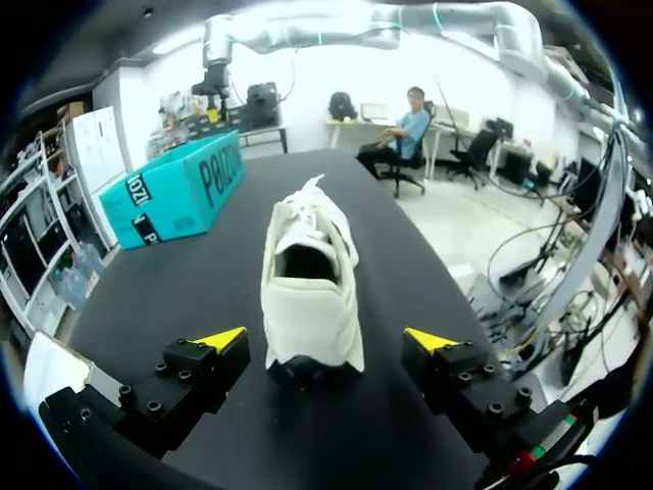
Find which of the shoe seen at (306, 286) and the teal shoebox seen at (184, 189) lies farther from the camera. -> Depth comparison of the shoe seen at (306, 286) and the teal shoebox seen at (184, 189): the farther is the teal shoebox.
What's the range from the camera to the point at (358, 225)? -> From where the picture was taken, the point at (358, 225) is about 37.5 centimeters away.
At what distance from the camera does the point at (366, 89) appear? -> The distance from the camera to the point at (366, 89) is 242.1 centimeters.
